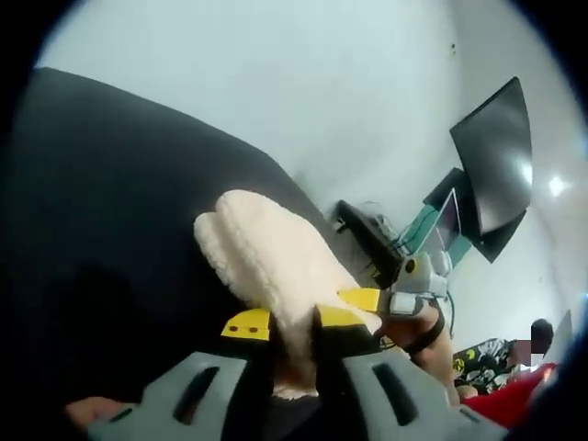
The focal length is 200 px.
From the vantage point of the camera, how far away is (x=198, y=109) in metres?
0.458

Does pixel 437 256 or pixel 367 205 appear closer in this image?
pixel 437 256

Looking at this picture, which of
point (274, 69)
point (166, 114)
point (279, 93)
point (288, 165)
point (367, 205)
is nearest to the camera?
point (166, 114)

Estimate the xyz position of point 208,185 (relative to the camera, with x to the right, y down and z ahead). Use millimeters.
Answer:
(-147, -60, 288)

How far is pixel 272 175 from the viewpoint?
554 millimetres

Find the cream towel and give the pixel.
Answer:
[266,266]

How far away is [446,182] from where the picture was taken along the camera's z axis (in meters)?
0.790

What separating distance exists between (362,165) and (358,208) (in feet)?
1.265

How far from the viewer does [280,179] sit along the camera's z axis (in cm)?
58.7

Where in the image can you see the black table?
(110, 211)

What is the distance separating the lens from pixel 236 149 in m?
0.513

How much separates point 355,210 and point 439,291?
40.08 inches

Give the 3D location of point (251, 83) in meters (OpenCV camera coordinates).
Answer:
(-0.144, -0.427, 0.472)

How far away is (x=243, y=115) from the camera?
0.550m

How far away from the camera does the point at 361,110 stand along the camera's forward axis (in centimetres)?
70.8

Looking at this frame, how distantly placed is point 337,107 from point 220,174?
572 mm

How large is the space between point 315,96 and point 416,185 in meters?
1.272

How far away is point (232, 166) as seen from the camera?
1.330 feet

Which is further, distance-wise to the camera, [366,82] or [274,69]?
[366,82]
